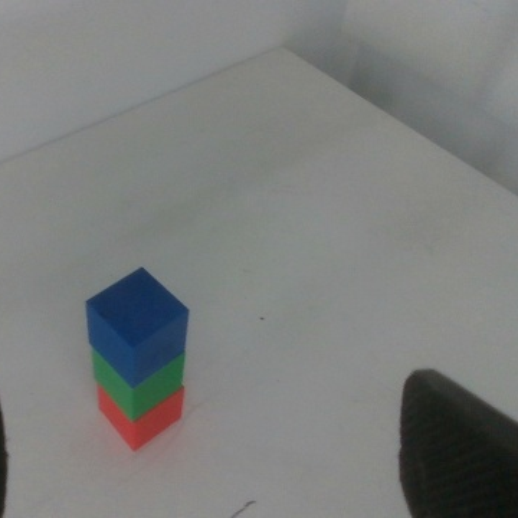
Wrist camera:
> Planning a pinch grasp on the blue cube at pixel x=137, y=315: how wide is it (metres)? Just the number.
0.066
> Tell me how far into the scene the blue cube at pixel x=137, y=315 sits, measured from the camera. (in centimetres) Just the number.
43.8
